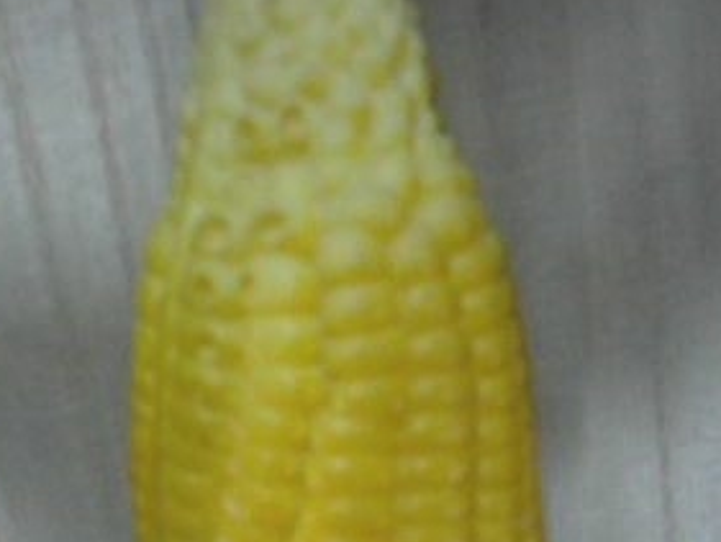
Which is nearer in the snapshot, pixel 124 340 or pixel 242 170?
pixel 242 170

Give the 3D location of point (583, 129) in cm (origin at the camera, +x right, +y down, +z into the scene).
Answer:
(3.1, -1.9, 17.0)

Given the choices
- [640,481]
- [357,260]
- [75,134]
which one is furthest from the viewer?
[640,481]

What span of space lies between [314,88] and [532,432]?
0.135 ft

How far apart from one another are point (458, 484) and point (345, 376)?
1.5cm

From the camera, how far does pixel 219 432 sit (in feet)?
0.373

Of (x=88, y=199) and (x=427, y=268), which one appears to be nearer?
(x=427, y=268)

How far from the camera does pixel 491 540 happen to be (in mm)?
116

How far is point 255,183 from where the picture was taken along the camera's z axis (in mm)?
112

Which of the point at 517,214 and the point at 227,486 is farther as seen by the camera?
the point at 517,214

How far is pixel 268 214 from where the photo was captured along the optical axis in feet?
0.364

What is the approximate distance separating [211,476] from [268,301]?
1.8 cm

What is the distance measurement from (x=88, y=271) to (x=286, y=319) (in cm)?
6.4

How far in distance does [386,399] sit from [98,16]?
75 millimetres

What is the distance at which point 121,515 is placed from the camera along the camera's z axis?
17.6cm

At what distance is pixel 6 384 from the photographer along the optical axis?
168 millimetres

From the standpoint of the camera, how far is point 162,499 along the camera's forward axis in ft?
0.391

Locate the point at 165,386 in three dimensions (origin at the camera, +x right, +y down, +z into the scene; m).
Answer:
(-0.020, 0.012, 0.118)

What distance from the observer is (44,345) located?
0.168 meters

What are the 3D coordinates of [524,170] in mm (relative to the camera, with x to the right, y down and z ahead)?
(23, -14, 170)

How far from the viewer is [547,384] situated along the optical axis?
7.03 inches

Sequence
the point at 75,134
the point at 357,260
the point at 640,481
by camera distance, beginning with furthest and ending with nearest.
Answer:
1. the point at 640,481
2. the point at 75,134
3. the point at 357,260
